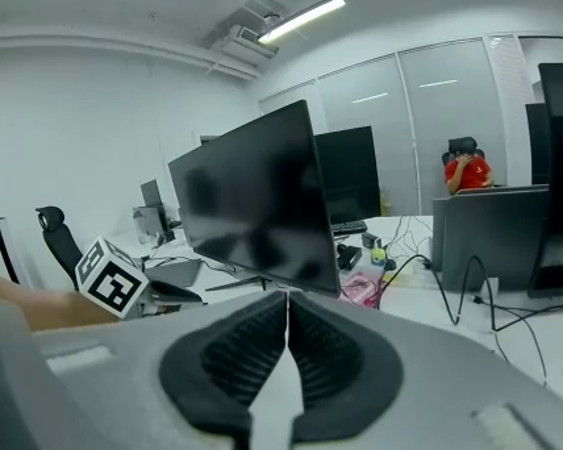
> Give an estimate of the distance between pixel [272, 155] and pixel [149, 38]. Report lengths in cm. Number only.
278.1
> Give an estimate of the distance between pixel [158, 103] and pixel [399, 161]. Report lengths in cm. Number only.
339.5
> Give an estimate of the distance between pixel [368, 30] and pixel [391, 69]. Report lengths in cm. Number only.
69.6
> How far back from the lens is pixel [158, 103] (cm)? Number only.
209.9
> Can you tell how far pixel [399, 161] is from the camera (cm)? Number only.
237.4
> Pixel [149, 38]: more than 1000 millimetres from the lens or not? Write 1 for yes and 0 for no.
1
